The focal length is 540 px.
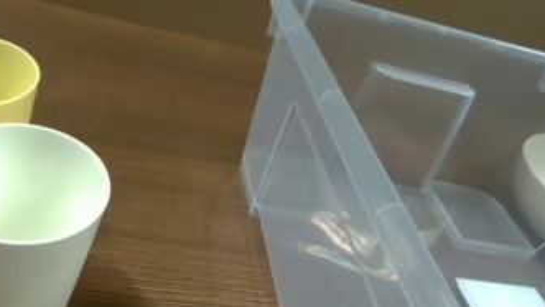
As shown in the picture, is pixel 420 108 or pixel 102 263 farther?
pixel 420 108

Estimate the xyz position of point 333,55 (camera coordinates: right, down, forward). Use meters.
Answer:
(0.043, -0.072, 0.407)

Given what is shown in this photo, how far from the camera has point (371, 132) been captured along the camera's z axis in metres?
0.447

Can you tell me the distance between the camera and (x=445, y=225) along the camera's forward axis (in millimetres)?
453

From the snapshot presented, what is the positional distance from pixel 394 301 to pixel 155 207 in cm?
20.3

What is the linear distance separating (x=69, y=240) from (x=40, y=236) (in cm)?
8.3

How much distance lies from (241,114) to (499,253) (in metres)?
0.240

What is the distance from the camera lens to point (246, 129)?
47.3cm

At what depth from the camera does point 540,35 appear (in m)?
0.685

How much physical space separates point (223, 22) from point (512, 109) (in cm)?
30.6

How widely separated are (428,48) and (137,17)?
0.316 m

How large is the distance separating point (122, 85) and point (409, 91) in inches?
9.42

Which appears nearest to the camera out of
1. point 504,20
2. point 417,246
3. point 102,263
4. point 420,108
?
point 417,246

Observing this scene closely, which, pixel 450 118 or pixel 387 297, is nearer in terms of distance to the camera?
pixel 387 297

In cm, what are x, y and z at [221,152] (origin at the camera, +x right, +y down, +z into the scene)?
(-4.2, -0.1, 43.2)

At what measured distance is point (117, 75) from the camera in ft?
1.556

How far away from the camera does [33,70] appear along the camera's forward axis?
0.938 ft

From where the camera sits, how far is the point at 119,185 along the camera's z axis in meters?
0.355

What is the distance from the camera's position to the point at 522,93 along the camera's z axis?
1.504ft

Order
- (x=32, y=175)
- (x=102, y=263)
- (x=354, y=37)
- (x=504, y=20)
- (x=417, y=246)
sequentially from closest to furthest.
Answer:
(x=417, y=246) < (x=32, y=175) < (x=102, y=263) < (x=354, y=37) < (x=504, y=20)

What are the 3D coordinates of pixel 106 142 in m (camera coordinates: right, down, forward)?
(-0.125, -0.008, 0.389)

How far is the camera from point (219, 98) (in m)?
0.503

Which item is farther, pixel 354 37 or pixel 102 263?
pixel 354 37
